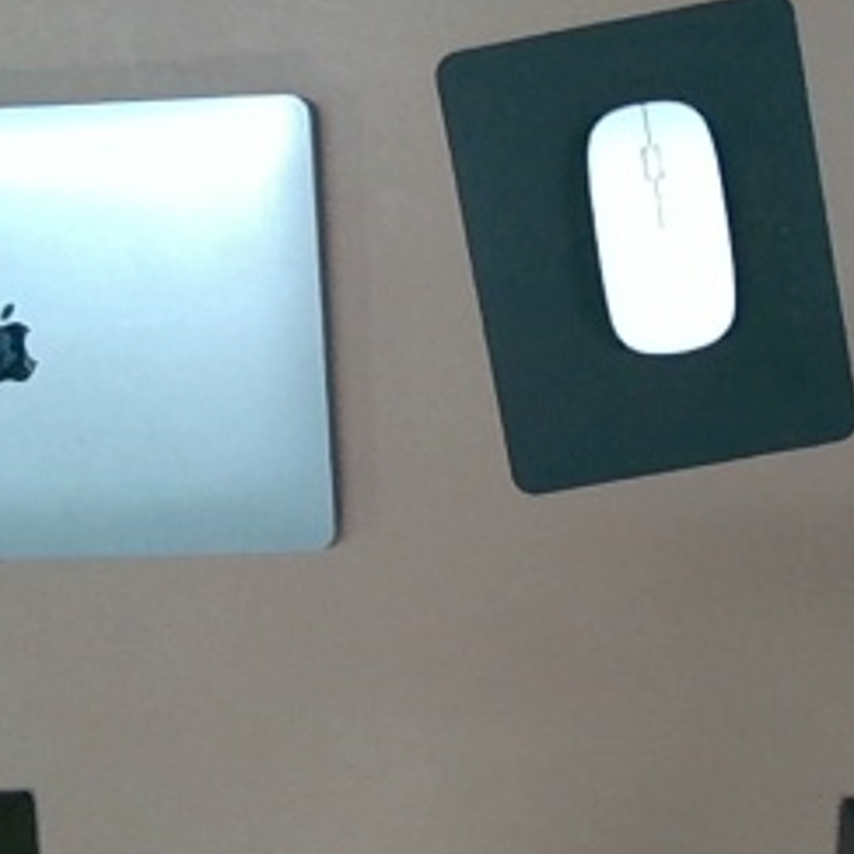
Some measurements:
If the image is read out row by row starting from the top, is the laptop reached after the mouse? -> yes
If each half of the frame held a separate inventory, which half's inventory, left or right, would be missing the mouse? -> left
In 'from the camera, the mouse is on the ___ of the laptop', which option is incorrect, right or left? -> left
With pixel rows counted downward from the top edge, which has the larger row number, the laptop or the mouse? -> the laptop
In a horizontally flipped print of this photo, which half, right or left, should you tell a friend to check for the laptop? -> right
